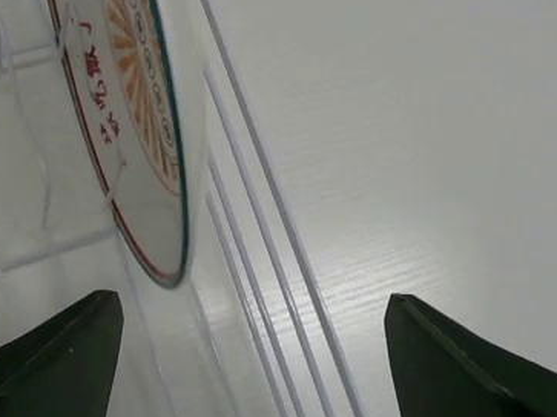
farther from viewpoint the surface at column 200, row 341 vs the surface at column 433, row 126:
surface at column 433, row 126
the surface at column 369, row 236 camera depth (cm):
35.8
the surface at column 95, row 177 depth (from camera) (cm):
33.6
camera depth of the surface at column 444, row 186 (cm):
37.4
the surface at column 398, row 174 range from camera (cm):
37.0
